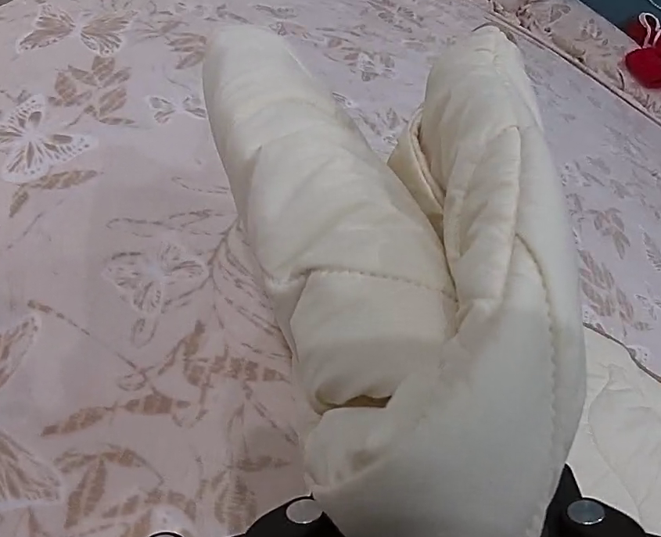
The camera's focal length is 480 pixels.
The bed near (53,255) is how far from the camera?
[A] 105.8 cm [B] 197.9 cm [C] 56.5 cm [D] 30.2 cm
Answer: D
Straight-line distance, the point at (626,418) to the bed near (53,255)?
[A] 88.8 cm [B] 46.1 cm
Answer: B
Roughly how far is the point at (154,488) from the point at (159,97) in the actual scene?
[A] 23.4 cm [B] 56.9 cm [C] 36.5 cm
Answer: C
